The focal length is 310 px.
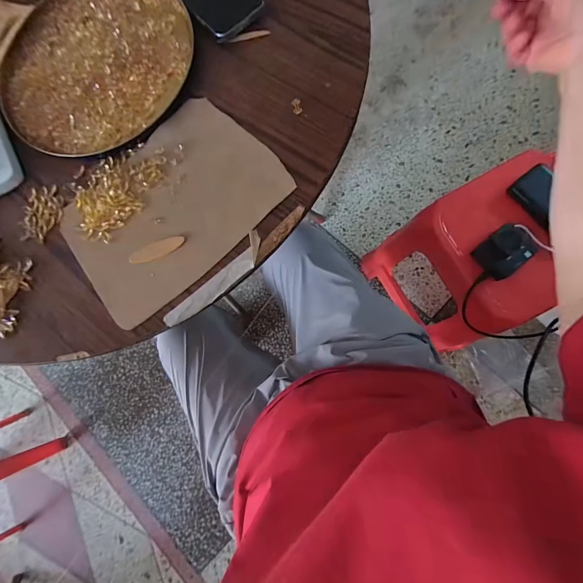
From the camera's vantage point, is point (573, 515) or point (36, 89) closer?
point (573, 515)

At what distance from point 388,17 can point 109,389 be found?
1.733 meters

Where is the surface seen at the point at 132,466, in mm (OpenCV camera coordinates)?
(-558, 614, 1086)

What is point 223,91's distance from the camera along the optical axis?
39.4cm

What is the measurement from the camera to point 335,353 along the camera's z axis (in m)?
0.448

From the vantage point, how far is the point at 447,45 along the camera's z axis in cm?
107.5

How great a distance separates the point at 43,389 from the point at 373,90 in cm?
166.1

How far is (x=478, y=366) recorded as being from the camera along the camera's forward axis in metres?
0.966

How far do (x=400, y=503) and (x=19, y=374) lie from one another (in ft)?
4.894

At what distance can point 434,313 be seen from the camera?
1.011 metres

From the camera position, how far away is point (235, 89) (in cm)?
39.4

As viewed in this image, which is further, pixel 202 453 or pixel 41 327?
pixel 202 453

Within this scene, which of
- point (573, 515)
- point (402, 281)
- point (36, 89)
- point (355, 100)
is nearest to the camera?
point (573, 515)

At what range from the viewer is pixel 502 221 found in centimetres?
58.8

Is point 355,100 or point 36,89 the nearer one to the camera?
point 355,100

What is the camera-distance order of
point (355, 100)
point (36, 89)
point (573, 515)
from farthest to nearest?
1. point (36, 89)
2. point (355, 100)
3. point (573, 515)

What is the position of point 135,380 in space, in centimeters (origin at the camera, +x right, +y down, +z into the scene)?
(-57.1, 32.5, 113.2)

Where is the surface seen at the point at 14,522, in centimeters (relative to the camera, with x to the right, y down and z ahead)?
(-99.8, 83.2, 111.3)

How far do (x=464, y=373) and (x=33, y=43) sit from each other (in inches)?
48.05

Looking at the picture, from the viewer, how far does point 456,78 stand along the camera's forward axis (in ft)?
3.531

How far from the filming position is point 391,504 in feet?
0.600

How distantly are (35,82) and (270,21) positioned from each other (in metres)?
0.331

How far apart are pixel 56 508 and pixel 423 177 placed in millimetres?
1848
